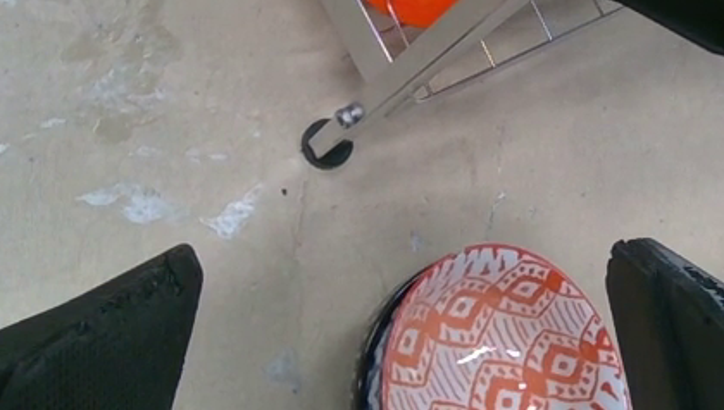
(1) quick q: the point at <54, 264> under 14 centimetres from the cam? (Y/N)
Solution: N.
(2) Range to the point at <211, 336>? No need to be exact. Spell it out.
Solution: Thirty-three centimetres.
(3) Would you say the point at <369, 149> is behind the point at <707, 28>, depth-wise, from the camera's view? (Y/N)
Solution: Y.
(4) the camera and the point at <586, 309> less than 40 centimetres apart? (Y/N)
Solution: Y.
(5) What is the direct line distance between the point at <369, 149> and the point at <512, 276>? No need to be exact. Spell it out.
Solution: Eleven centimetres.
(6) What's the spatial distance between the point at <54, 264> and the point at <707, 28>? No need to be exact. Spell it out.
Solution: Twenty-seven centimetres.
